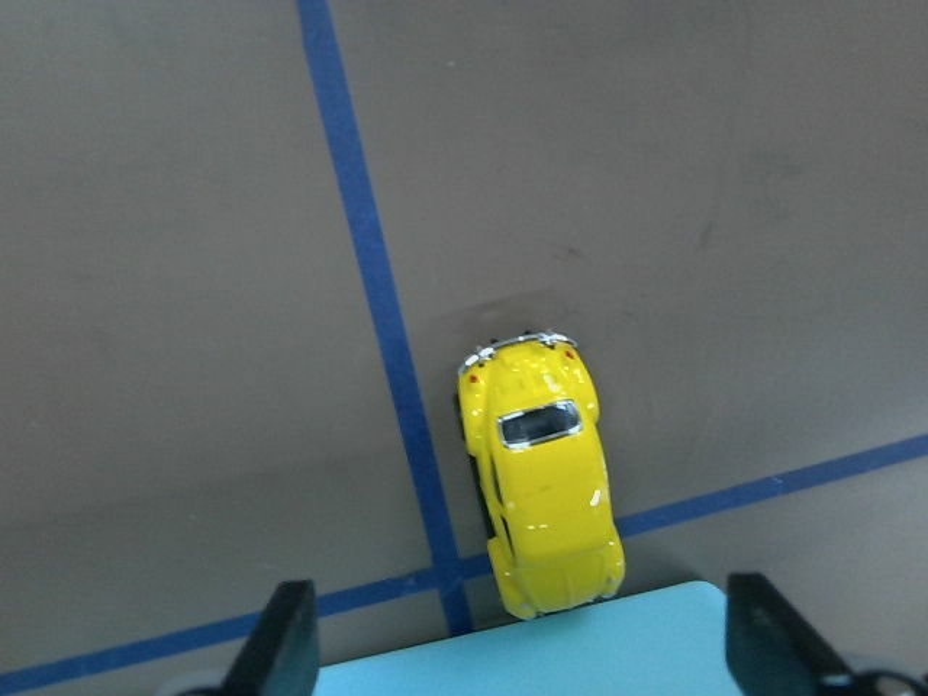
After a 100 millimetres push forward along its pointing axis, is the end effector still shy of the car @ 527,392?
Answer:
No
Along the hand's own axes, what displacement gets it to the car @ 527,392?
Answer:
Right 7 millimetres, up 37 millimetres, forward 62 millimetres
